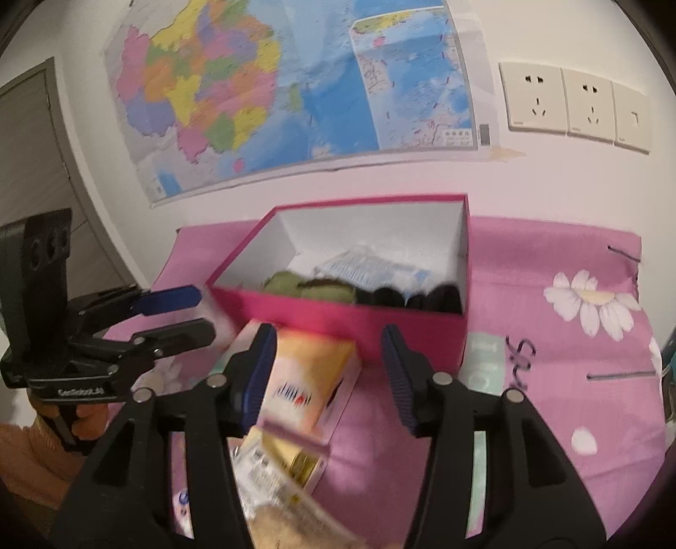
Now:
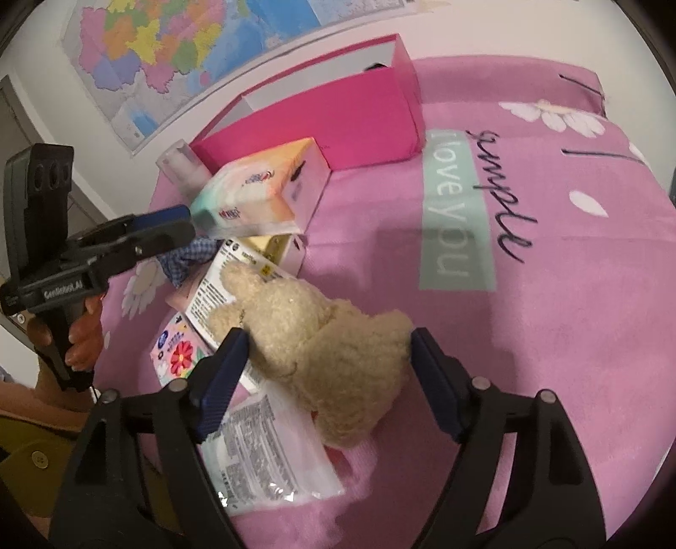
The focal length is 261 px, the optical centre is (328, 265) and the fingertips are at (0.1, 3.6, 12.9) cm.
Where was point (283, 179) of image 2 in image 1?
[319, 409]
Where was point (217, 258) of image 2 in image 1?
[244, 463]
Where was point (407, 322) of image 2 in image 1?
out of view
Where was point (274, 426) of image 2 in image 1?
out of view
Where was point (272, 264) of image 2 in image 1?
[299, 491]
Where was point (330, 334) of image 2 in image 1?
out of view
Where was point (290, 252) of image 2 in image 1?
[315, 473]
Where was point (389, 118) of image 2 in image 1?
[441, 351]
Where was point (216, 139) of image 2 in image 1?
[245, 297]
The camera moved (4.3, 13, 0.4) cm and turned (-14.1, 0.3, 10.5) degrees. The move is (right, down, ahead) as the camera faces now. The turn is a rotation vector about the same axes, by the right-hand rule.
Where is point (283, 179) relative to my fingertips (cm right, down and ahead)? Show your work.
Match in image 1: (319, 409)
Lens distortion: too large to triangulate
Depth ≈ 19.3 cm
Right of the camera ≈ -3.5 cm
Down from the camera ≈ -6.7 cm
Offset = (right, down, depth) - fingertips = (-3.5, -6.7, 19.3) - (0.1, 3.6, 12.9) = (-3.6, -10.3, 6.4) cm
Between the fingers? no
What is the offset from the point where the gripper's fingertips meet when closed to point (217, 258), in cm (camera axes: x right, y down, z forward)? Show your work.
Match in image 1: (244, 463)
Lens distortion: too large to triangulate
Depth ≈ 18.8 cm
Right of the camera ≈ -8.6 cm
Down from the camera ≈ -0.5 cm
Offset = (right, down, depth) - fingertips = (-8.6, -0.5, 18.8) - (0.1, 3.6, 12.9) = (-8.7, -4.1, 5.9) cm
Between the fingers? no
